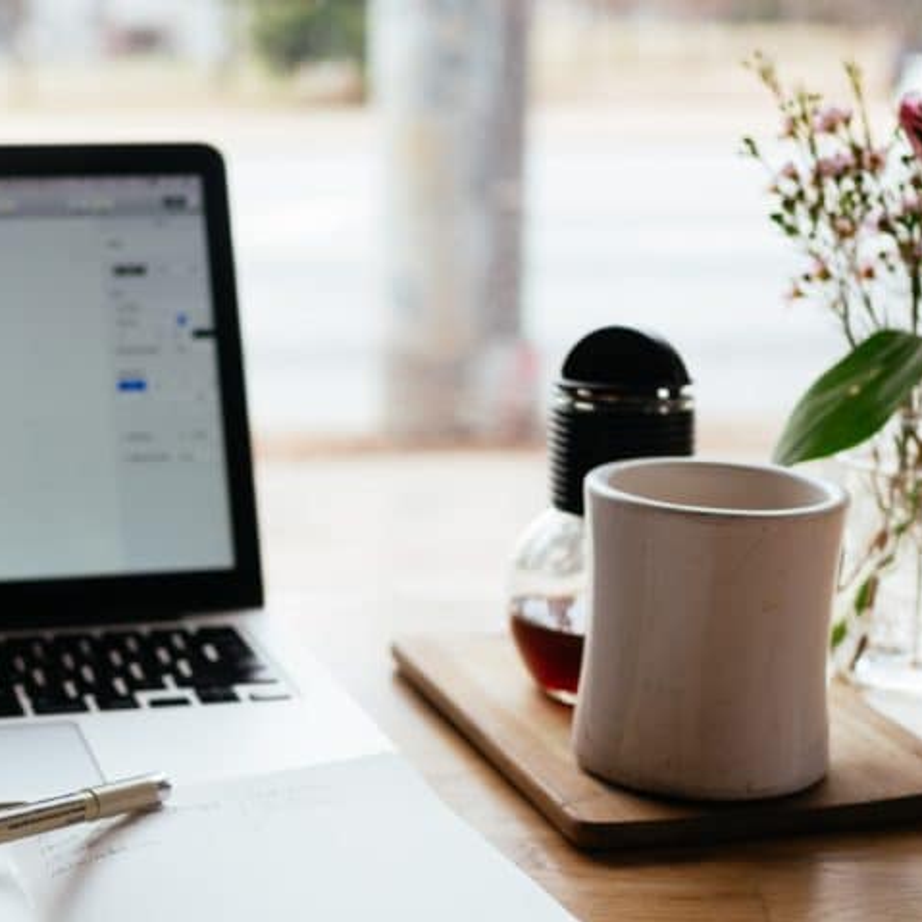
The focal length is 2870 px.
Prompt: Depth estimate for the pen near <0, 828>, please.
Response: 0.846 meters.

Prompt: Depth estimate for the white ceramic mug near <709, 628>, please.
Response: 0.904 meters.

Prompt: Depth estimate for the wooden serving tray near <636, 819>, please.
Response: 0.916 meters.

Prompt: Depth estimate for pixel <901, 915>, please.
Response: 0.880 meters.

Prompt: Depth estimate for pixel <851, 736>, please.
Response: 0.988 meters.

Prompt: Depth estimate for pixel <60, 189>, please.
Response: 1.116 meters.

